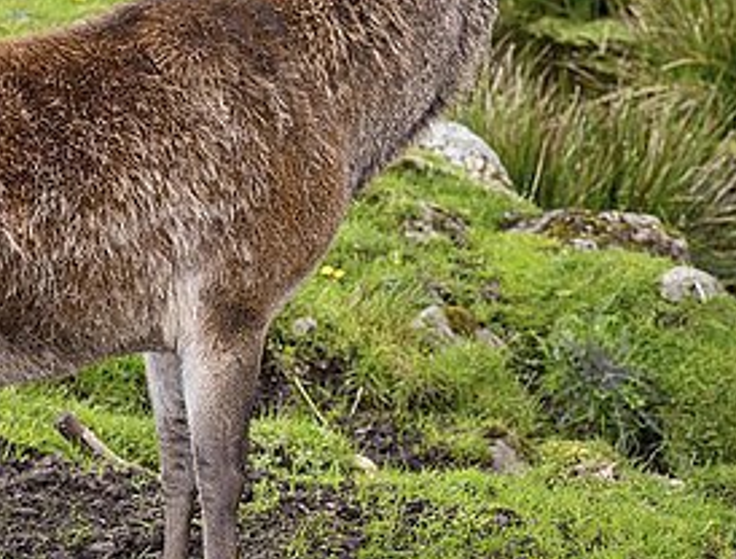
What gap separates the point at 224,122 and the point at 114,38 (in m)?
0.37

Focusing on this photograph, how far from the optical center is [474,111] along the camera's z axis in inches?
438

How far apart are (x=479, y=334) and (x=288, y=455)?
1.57m

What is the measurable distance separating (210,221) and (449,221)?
401cm

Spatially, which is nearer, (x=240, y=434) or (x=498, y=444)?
(x=240, y=434)

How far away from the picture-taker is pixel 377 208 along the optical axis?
30.9 ft

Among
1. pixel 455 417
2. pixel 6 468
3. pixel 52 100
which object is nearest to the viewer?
pixel 52 100

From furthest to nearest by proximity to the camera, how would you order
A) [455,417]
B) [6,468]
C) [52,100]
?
[455,417]
[6,468]
[52,100]

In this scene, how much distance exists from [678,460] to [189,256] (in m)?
3.28

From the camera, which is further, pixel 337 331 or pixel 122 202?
pixel 337 331

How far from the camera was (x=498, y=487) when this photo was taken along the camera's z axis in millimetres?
7290

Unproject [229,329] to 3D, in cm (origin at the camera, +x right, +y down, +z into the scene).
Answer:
(-36, 13, 559)

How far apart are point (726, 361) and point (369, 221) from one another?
1.61 metres

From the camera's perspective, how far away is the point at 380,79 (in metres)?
6.11

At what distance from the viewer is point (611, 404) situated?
8.50m

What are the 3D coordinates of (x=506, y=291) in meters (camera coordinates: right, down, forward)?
(0.57, 0.05, 9.06)

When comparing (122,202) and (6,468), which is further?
(6,468)

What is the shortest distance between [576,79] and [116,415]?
20.3ft

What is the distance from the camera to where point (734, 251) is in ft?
36.1

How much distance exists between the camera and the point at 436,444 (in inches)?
308

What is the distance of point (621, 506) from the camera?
24.0 ft

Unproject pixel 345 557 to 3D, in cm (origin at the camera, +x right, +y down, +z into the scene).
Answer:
(-7, 85, 665)

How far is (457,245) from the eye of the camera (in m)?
9.35
